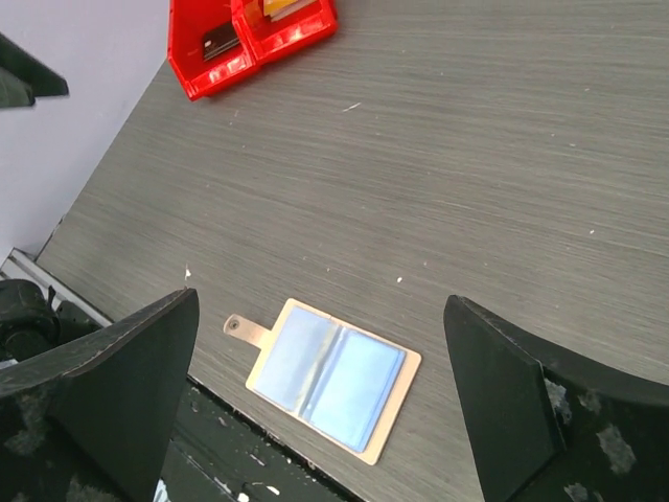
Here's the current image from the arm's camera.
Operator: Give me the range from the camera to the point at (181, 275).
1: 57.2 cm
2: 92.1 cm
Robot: 1
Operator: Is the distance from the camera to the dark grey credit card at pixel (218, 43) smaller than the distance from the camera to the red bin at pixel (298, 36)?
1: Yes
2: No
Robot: 2
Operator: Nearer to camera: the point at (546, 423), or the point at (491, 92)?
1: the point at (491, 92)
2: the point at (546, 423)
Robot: 2
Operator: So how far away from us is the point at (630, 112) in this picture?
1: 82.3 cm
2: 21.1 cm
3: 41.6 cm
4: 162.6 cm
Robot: 3
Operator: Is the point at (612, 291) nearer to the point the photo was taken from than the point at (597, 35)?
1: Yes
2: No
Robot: 1
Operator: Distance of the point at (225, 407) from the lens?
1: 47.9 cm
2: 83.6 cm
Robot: 1
